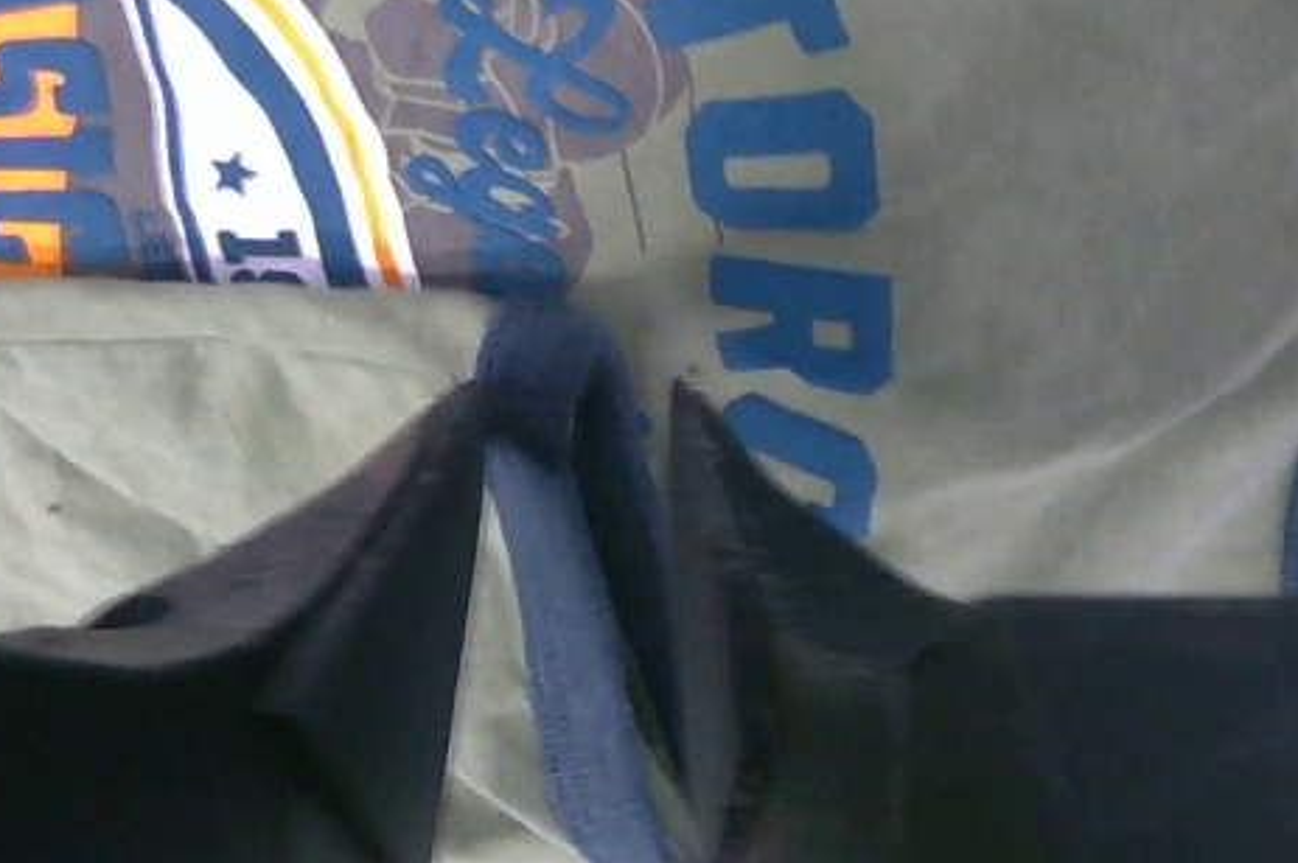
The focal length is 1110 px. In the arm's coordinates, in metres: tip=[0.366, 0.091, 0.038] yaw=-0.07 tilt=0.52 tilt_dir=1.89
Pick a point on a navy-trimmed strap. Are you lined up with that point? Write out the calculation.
Navy-trimmed strap: pixel (573, 491)
Spot straight below the gripper: (580, 397)
Error right in the image ≈ -0.002 m
Error up in the image ≈ -0.016 m
Image right, in the arm's axes = (cos(yaw), sin(yaw)) = (cos(-0.07), sin(-0.07)) = (0.998, -0.070)
Image up, in the arm's axes = (-sin(yaw), cos(yaw)) = (0.070, 0.998)
Move = error right × image right + error up × image up = -0.002 × (0.998, -0.070) + (-0.016) × (0.070, 0.998) = (-0.003, -0.016) m
Target = tip + move = (0.366, 0.091) + (-0.003, -0.016) = (0.363, 0.075) m
Distance to move = √((-0.003)² + (-0.016)²) = 0.016 m
Lined up (within 0.02 m)? 0.016 < 0.02, so yes
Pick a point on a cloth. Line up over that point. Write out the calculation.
Cloth: pixel (954, 15)
Spot straight below the gripper: (580, 397)
Error right in the image ≈ 0.046 m
Error up in the image ≈ 0.051 m
Image right, in the arm's axes = (cos(yaw), sin(yaw)) = (cos(-0.07), sin(-0.07)) = (0.998, -0.070)
Image up, in the arm's axes = (-sin(yaw), cos(yaw)) = (0.070, 0.998)
Move = error right × image right + error up × image up = 0.046 × (0.998, -0.070) + 0.051 × (0.070, 0.998) = (0.049, 0.048) m
Target = tip + move = (0.366, 0.091) + (0.049, 0.048) = (0.415, 0.139) m
Distance to move = √(0.049² + 0.048²) = 0.069 m
Lined up before the move (within 0.02 m)? 0.069 ≥ 0.02, so no
